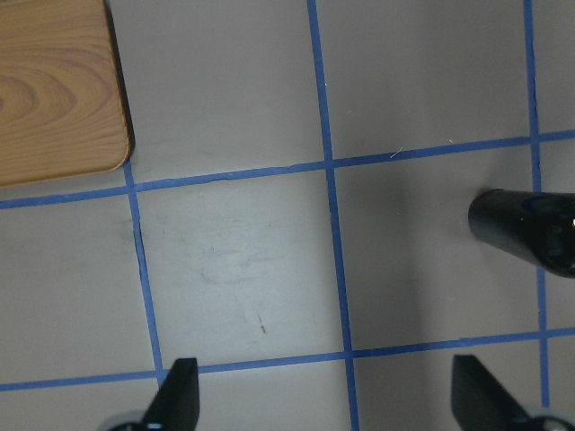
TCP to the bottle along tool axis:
20.8 centimeters
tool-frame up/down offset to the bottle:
2.9 centimeters up
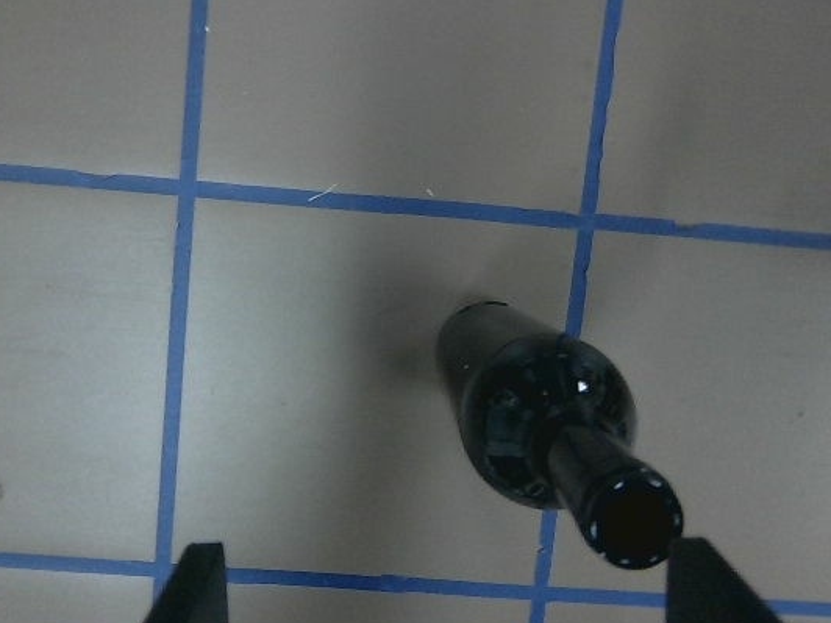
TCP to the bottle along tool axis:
11.6 centimeters
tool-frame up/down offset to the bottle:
0.5 centimeters up
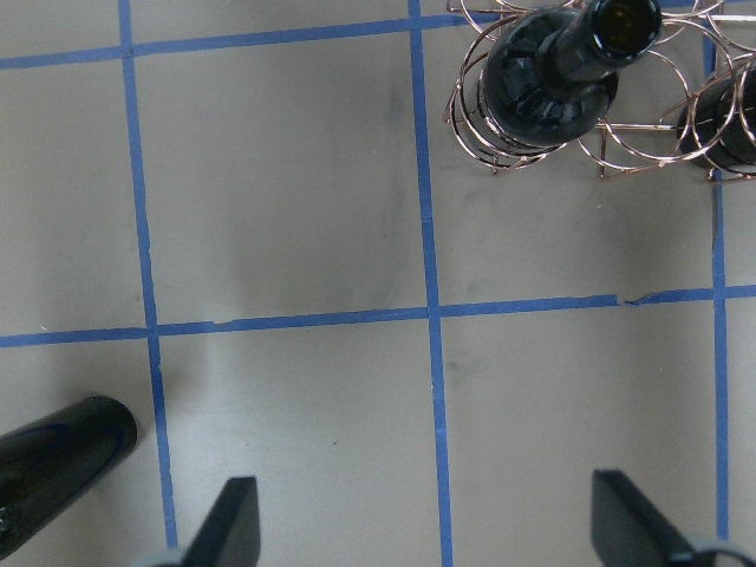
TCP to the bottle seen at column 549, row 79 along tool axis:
11.6 centimeters
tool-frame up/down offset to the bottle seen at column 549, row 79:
14.7 centimeters up
